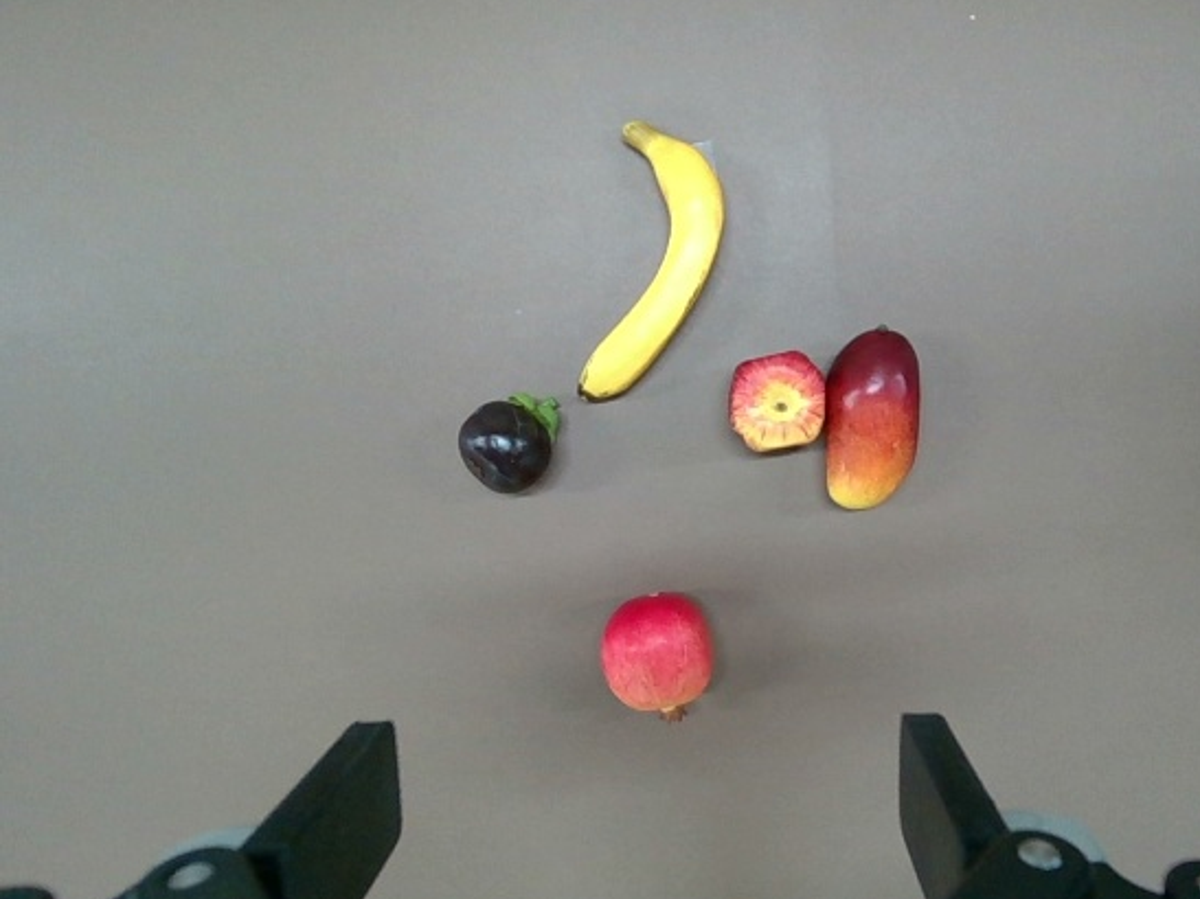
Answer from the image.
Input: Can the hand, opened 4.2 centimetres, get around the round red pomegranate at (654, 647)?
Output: nope
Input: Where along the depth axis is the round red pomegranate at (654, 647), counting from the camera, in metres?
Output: around 0.560 metres
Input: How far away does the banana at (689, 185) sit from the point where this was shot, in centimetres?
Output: around 56.1 centimetres
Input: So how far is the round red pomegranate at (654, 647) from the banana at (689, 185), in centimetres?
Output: around 30.6 centimetres
